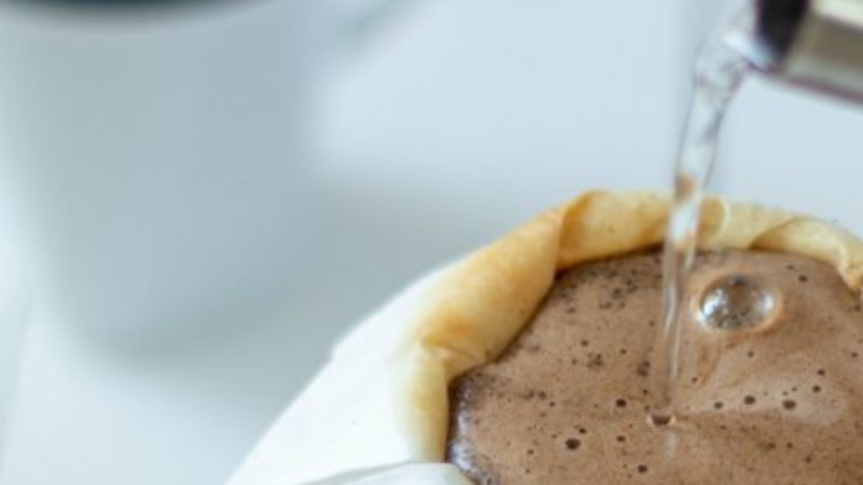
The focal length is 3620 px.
(1) Tell me the distance between the camera and the stream of pouring water. Report lengths in cm. Return JSON.
Solution: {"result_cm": 49.1}
